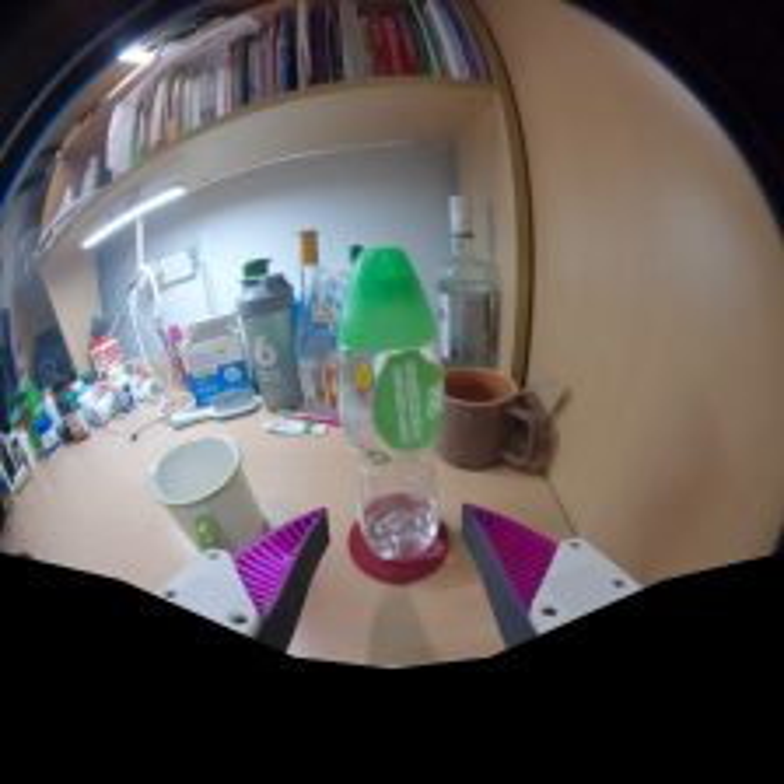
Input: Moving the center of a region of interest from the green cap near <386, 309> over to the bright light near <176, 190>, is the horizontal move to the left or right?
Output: Left.
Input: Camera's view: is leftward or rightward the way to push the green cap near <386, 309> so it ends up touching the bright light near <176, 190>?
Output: Leftward.
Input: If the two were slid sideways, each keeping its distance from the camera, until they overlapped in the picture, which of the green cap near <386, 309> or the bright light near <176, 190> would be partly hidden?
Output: The bright light.
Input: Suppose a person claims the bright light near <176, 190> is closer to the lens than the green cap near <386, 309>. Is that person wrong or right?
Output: Wrong.
